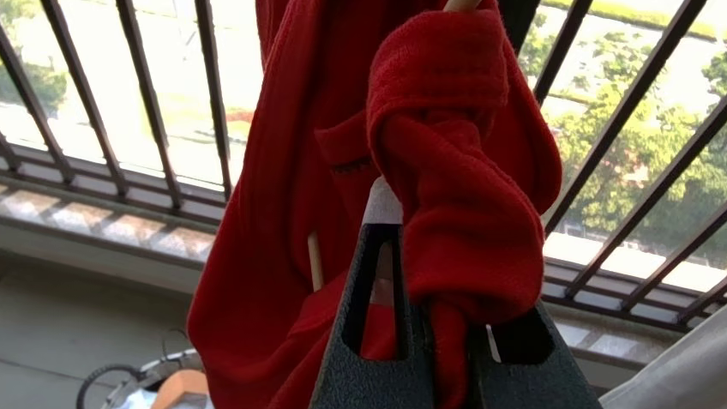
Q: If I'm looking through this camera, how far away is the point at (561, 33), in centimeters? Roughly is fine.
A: Close to 73 cm.
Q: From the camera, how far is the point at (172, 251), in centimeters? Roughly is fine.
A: Depth: 114 cm.
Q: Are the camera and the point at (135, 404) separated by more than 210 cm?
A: No.
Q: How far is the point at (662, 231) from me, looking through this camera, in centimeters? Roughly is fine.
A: Somewhere near 100 cm.
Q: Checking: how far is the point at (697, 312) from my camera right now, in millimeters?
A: About 1110 mm.
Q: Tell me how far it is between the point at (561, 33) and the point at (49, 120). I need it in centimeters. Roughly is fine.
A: That's roughly 96 cm.
